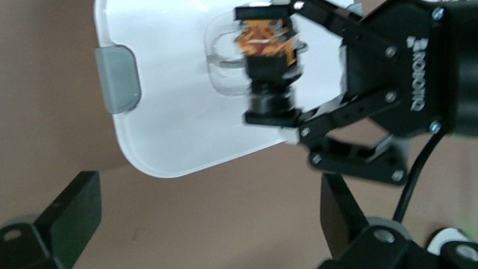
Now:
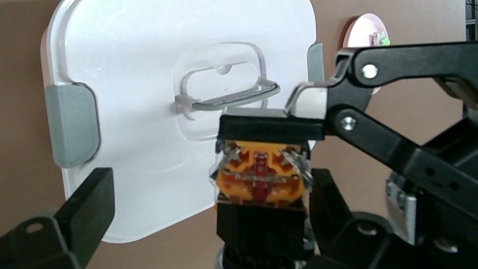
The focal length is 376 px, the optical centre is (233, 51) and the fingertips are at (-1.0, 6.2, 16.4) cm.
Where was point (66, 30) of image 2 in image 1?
[106, 1]
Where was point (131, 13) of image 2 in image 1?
out of view
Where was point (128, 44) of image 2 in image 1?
[161, 10]
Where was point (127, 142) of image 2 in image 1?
[165, 94]
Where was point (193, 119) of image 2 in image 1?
[225, 76]
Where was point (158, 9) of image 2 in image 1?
out of view
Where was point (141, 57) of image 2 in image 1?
[173, 22]
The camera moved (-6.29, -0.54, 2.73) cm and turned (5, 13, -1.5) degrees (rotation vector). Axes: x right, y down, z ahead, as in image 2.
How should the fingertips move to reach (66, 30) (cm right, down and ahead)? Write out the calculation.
Match in image 1: (106, 1)
Lens distortion: small
Without the rotation = (106, 1) rotated by (-5, -13, 1.5) degrees = (4, 26)
Parallax in x = 4 - 66 = -62 px
Pixels from centre = 4 - 233 = -229 px
Depth = (focal length × move right - pixels from centre × move ahead) / parallax = (376 × (-6.29) - (-229) × 2.73) / (-62) = (-2365.04 - (-625.17)) / (-62) = -1739.87 / (-62) = 28.1 cm
Right of the camera = (x - centre x) × depth / focal length = (66 - 233) × 28.1 / 376 = -12.5 cm
Down from the camera = (y - centre y) × depth / focal length = (30 - 51) × 28.1 / 376 = -1.6 cm
Offset = (right, down, depth) - fingertips = (-12.5, -1.6, 28.1) - (-1.0, 6.2, 16.4) = (-11.5, -7.8, 11.7) cm
Between the fingers? no
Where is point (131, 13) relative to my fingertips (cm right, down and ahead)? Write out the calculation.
Match in image 1: out of view, so can't triangulate
Estimated depth ≈ 32.1 cm
Right of the camera = (x - centre x) × depth / focal length = (131 - 233) × 32.1 / 376 = -8.7 cm
Down from the camera = (y - centre y) × depth / focal length = (13 - 51) × 32.1 / 376 = -3.2 cm
Offset = (right, down, depth) - fingertips = (-8.7, -3.2, 32.1) - (-1.0, 6.2, 16.4) = (-7.7, -9.4, 15.7) cm
Between the fingers? no
